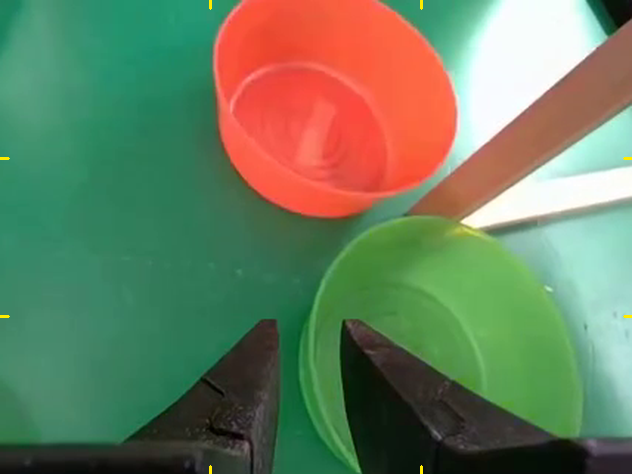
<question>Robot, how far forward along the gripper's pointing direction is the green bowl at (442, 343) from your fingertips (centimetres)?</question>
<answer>about 10.6 centimeters</answer>
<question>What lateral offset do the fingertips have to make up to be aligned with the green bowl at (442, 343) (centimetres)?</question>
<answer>6.7 centimeters to the right</answer>
